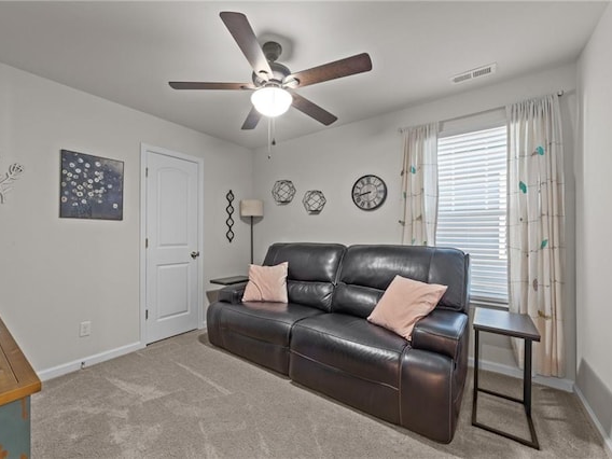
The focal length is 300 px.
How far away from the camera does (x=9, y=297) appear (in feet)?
7.34

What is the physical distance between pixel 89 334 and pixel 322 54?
315cm

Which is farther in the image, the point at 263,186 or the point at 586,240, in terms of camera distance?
the point at 263,186

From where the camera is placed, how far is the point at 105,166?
112 inches

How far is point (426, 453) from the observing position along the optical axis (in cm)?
172

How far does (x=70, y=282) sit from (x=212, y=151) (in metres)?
2.22

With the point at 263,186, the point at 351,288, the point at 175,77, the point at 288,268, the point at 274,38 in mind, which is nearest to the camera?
the point at 274,38

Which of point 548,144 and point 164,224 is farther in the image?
point 164,224

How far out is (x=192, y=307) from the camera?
147 inches

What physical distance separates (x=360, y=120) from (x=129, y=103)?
2.48m

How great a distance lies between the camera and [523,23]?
6.40ft

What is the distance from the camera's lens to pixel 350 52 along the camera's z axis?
2203 mm

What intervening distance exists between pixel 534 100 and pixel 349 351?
248 cm

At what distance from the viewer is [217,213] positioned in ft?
13.3

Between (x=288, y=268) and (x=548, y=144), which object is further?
(x=288, y=268)

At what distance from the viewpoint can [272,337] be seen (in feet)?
8.48

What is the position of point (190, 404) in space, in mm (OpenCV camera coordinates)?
(-829, 1246, 2113)

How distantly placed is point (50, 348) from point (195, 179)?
223 centimetres

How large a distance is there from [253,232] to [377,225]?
198 cm

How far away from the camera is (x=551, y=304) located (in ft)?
8.00

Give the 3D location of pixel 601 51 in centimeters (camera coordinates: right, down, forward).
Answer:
(179, -108, 194)

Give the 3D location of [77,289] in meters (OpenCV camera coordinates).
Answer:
(-2.09, 0.54, 2.65)

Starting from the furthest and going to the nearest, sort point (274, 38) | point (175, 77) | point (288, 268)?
point (288, 268), point (175, 77), point (274, 38)
